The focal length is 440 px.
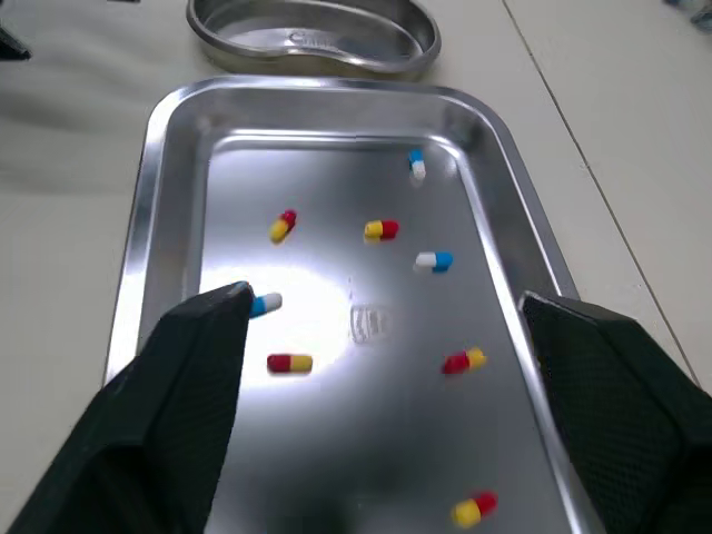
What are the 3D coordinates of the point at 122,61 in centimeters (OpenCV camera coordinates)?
(-15.4, -13.7, 28.3)

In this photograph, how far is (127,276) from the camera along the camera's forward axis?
0.184 m

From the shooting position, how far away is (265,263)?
22.6 centimetres

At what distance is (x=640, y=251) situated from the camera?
10.45 inches

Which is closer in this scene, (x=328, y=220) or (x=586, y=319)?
(x=586, y=319)

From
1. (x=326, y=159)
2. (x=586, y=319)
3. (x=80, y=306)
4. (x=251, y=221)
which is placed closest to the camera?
(x=586, y=319)

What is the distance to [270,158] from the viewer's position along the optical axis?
0.262 m

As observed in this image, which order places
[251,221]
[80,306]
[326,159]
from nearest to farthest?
[80,306] → [251,221] → [326,159]

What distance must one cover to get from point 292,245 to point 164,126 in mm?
94

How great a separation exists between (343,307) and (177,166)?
115 mm

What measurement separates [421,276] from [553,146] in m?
0.154

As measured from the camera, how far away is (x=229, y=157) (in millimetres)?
257

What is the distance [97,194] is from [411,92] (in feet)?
0.636

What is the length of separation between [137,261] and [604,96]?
363mm

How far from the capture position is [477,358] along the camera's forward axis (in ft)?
0.708

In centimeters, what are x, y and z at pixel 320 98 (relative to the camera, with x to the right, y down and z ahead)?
(-2.2, -10.6, 26.8)

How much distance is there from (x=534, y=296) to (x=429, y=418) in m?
0.116

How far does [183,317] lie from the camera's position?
75 mm

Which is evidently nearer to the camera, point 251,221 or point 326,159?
point 251,221

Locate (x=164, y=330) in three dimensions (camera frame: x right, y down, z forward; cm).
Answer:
(-3.2, 1.0, 7.1)

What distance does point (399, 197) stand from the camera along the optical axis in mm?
262

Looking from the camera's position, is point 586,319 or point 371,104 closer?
point 586,319

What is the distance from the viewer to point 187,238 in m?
0.217
